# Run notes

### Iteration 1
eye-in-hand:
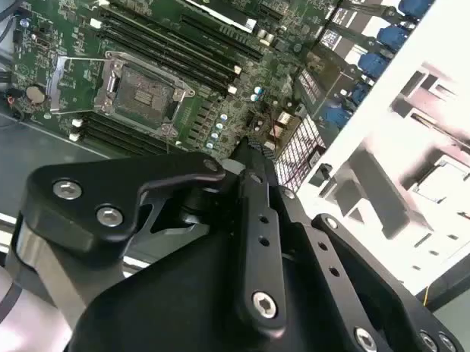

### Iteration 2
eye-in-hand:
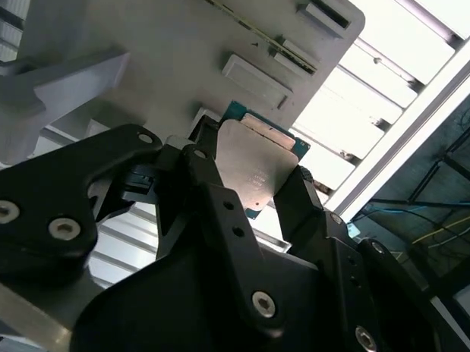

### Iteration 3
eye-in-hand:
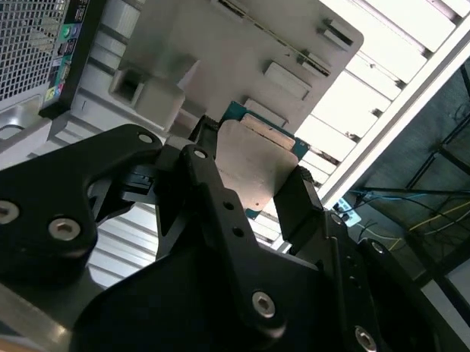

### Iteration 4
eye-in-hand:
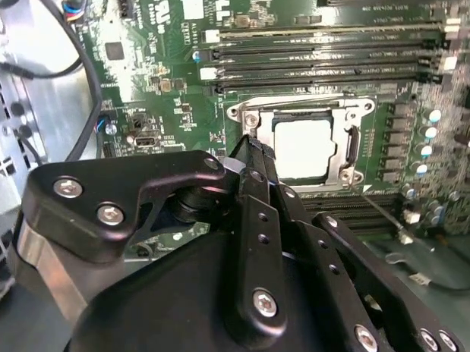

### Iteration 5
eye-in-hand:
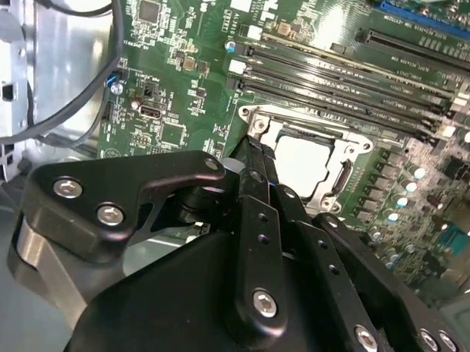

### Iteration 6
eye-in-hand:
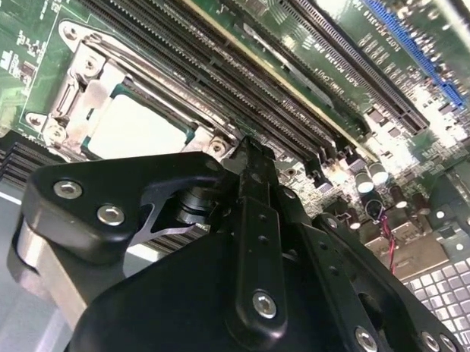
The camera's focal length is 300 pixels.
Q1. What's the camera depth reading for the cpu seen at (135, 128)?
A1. Approx. 14.8 cm

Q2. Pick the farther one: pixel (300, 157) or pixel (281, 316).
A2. Pixel (300, 157)

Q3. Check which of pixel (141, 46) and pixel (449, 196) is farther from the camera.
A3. Pixel (449, 196)

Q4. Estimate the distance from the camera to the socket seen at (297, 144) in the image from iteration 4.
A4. Approx. 21.5 cm

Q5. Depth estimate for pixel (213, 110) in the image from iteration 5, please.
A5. Approx. 21.1 cm

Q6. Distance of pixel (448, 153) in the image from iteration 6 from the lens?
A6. Approx. 16.0 cm

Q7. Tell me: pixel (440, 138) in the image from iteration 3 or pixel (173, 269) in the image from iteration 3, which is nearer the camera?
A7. Pixel (173, 269) in the image from iteration 3

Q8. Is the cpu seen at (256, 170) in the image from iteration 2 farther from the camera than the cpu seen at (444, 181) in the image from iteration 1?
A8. No

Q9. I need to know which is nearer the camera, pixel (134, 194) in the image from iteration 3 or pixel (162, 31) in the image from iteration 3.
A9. Pixel (134, 194) in the image from iteration 3

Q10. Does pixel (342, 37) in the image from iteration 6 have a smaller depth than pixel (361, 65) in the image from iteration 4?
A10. Yes

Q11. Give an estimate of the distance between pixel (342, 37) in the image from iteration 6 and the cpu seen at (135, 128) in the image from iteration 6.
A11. Approx. 10.1 cm

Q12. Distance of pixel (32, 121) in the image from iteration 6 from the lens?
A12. Approx. 15.7 cm

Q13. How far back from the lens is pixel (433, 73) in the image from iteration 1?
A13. Approx. 32.4 cm

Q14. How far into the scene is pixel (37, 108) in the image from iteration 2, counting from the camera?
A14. Approx. 11.9 cm

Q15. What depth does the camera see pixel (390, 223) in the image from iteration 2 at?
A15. Approx. 129.6 cm

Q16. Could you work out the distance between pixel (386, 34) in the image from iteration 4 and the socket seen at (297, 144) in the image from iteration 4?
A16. Approx. 9.0 cm

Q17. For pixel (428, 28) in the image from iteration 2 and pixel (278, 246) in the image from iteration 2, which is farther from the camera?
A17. Pixel (278, 246) in the image from iteration 2

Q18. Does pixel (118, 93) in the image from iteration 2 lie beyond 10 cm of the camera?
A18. Yes

